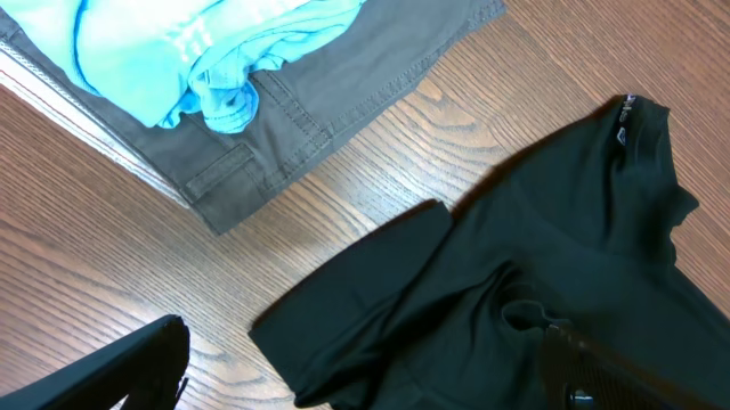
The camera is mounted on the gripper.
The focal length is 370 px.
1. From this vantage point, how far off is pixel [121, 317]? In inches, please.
Roughly 11.4 inches.
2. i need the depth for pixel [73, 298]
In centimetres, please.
Approximately 28.1 centimetres.
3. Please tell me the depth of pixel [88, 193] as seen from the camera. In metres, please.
Roughly 0.274 metres.
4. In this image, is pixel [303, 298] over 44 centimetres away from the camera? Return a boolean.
false
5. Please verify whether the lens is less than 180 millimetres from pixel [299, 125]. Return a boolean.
false
